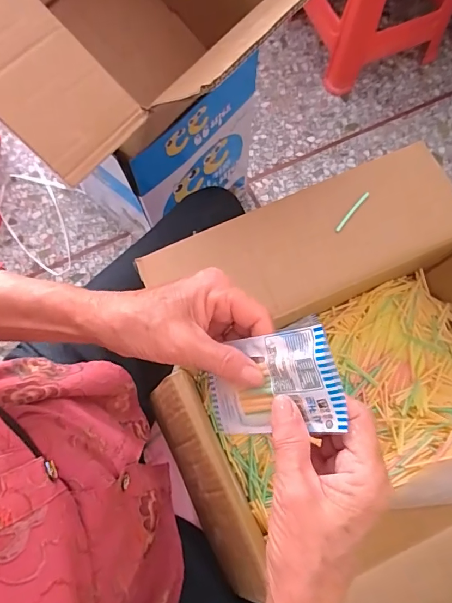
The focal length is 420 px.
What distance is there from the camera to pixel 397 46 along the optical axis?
117.6 cm

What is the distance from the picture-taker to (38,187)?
1.161 meters

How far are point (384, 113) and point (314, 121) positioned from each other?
21.0 centimetres

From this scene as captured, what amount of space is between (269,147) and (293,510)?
1125 millimetres

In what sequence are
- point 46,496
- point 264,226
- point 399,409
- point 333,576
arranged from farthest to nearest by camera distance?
1. point 399,409
2. point 264,226
3. point 46,496
4. point 333,576

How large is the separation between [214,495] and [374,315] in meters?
0.356

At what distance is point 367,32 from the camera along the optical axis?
3.702 feet

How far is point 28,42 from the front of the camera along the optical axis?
42.5 cm

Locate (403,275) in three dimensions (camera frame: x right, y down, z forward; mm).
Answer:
(267, -40, 633)

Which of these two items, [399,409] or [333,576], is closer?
[333,576]

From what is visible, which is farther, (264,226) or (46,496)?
(264,226)

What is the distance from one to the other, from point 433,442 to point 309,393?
433 millimetres

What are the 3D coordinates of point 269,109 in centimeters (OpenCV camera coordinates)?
(12.7, -56.1, 123.5)

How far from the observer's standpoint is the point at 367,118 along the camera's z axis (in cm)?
122.9

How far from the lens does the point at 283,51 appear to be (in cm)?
128.9

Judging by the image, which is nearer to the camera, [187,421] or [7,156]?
[187,421]

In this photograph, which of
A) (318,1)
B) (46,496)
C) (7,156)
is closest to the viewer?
(46,496)

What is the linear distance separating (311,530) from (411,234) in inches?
14.75

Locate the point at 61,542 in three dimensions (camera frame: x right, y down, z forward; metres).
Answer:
(-0.097, 0.142, 0.249)

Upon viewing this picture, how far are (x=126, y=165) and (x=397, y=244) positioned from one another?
0.417 m

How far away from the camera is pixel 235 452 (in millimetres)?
605

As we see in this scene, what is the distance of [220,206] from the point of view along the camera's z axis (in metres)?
0.623

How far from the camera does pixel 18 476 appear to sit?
0.802 feet
